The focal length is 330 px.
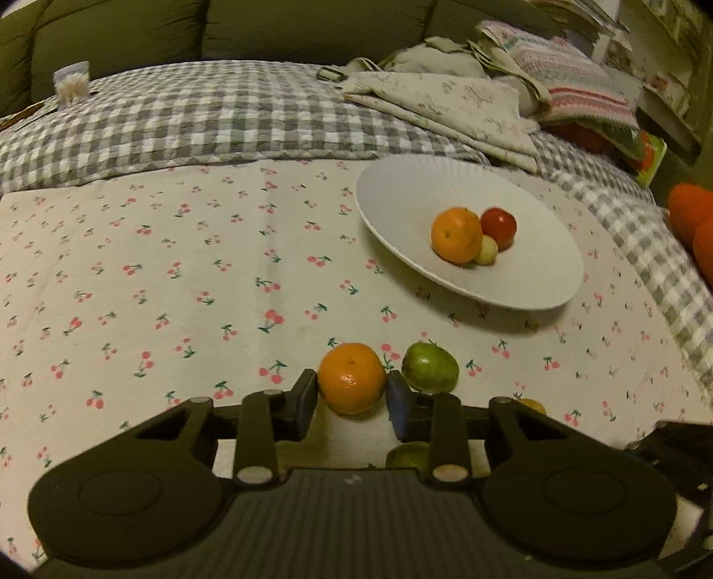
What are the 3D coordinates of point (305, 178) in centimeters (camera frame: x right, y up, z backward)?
(-4.8, 12.6, -32.9)

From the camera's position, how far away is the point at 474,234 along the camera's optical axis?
0.237 metres

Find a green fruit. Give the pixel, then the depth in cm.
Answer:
(430, 367), 17.8 cm

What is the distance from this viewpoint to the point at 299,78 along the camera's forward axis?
0.498m

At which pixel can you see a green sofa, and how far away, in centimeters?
(267, 31), 59.8 centimeters

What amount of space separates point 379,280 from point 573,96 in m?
0.599

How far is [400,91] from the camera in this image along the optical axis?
17.74 inches

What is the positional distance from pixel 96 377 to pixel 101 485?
15.4 centimetres

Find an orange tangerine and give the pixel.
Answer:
(351, 378)

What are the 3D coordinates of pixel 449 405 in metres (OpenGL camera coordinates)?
(0.030, -0.032, -0.094)

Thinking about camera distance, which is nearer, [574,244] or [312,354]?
[312,354]

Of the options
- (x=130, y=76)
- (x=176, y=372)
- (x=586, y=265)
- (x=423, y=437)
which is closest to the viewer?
(x=423, y=437)

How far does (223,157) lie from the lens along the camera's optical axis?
32.2cm

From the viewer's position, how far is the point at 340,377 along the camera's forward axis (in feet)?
0.457

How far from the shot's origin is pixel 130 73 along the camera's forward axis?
1.653 feet

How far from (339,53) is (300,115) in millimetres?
490

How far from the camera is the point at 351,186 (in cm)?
33.0

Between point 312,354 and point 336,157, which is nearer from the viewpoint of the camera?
point 312,354

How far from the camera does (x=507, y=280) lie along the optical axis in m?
0.252

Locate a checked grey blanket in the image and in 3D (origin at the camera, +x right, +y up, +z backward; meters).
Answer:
[200, 120], at (-0.175, 0.207, -0.315)

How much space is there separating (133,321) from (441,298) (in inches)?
8.66
